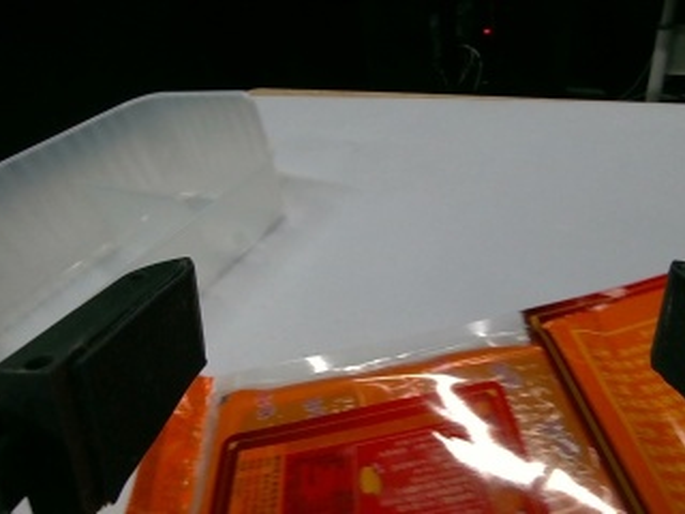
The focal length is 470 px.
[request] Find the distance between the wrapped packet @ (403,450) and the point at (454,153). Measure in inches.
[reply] 11.0in
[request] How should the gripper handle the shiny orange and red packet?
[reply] Grip it gently by its edges so the thin plastic wrapping doesn't tear.
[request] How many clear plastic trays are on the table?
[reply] One
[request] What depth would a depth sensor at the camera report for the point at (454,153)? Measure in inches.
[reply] 15.1in
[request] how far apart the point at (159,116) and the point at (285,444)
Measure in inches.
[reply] 12.1in
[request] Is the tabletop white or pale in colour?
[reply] Yes, it is.
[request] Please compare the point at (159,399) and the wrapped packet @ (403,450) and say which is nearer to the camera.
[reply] the point at (159,399)
